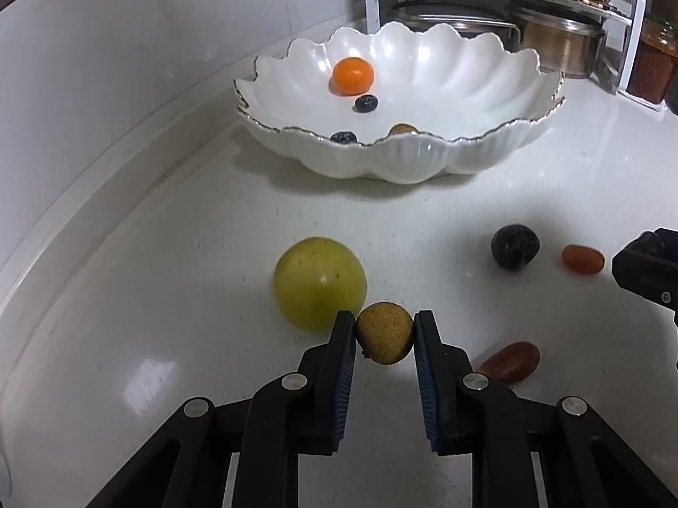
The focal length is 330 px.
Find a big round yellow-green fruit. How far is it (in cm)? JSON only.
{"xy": [318, 280], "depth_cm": 14.4}
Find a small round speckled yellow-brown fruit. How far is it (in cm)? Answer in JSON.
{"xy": [383, 327], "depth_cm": 10.9}
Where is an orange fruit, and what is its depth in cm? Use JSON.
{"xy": [353, 75], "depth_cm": 30.9}
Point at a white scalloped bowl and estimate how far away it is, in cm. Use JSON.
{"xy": [474, 100], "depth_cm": 30.9}
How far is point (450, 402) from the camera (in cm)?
7.0
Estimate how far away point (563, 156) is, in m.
0.26
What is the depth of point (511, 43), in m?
0.42
